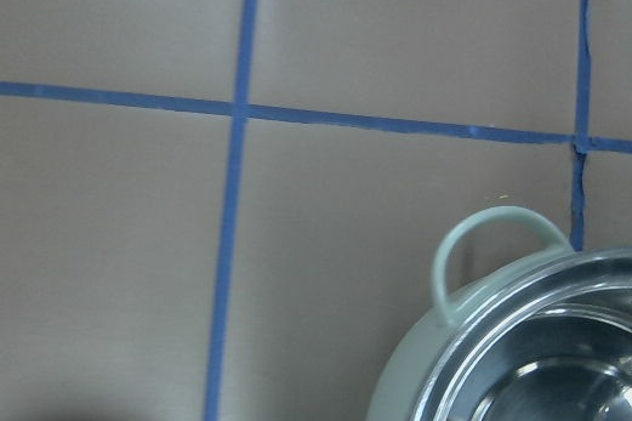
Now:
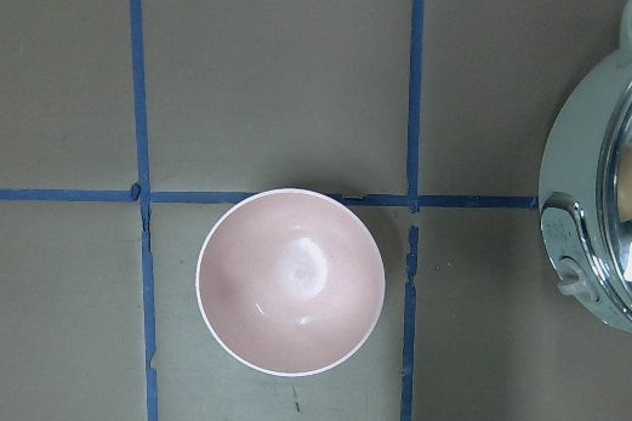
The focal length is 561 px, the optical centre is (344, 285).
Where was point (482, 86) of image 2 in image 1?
[305, 317]
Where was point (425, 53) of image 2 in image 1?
[237, 273]
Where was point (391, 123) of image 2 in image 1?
[189, 353]
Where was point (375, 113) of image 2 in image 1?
[169, 339]
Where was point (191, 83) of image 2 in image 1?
out of view
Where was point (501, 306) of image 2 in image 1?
out of view
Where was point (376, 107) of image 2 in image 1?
[172, 332]
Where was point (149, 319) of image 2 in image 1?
out of view
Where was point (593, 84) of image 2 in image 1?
[413, 341]
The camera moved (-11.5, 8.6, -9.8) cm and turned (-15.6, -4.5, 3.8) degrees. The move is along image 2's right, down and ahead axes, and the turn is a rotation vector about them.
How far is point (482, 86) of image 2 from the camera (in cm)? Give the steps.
In image 1: (305, 317)
Lens distortion: small
Without the rotation = (305, 317) rotated by (15.6, 4.5, -3.8) degrees = (346, 164)
Parallax in x = 346 - 482 = -136 px
Pixels from centre = 346 - 344 = 2 px
Depth = (focal length · move right - pixels from centre · move ahead) / parallax = (561 · (-11.5) - 2 · (-9.8)) / (-136) = (-6451.5 - (-19.6)) / (-136) = -6431.9 / (-136) = 47.3 cm
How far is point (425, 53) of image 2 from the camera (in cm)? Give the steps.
In image 1: (237, 273)
Lens distortion: small
Without the rotation = (237, 273) rotated by (15.6, 4.5, -3.8) degrees = (273, 123)
Parallax in x = 273 - 425 = -152 px
Pixels from centre = 273 - 344 = -71 px
Depth = (focal length · move right - pixels from centre · move ahead) / parallax = (561 · (-11.5) - (-71) · (-9.8)) / (-152) = (-6451.5 - 695.8) / (-152) = -7147.3 / (-152) = 47.0 cm
